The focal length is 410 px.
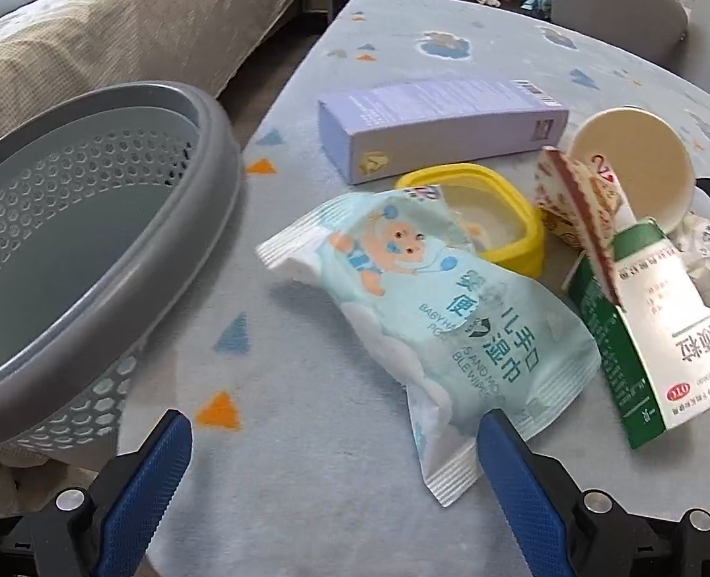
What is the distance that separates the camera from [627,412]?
0.124 metres

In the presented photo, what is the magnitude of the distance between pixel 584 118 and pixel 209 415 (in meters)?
0.334

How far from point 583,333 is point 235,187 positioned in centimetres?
15.6

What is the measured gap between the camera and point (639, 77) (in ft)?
1.267

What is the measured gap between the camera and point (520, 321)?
0.118 meters

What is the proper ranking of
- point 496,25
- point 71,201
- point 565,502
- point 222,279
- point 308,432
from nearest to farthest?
point 565,502, point 308,432, point 222,279, point 71,201, point 496,25

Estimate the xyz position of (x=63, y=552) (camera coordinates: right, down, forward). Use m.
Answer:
(-0.052, 0.046, 0.047)

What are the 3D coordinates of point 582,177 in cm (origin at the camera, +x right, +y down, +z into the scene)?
(6.6, -3.3, 10.2)

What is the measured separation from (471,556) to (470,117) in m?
0.196

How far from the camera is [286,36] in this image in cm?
143.6

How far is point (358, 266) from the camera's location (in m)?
0.129

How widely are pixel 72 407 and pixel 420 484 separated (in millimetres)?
134

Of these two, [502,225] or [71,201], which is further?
[71,201]

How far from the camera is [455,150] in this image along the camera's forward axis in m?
0.207

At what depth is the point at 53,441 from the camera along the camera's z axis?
148 millimetres

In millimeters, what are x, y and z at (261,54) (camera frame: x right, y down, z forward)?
(-335, -887, 1319)

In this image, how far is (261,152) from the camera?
8.52 inches

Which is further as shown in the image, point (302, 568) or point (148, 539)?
point (302, 568)

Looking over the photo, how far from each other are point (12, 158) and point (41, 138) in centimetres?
3.1

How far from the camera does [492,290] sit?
0.119 meters

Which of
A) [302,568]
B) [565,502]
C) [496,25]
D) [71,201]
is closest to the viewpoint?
[565,502]

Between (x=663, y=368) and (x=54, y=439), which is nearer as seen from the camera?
(x=663, y=368)

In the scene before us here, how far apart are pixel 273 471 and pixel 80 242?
30.7cm
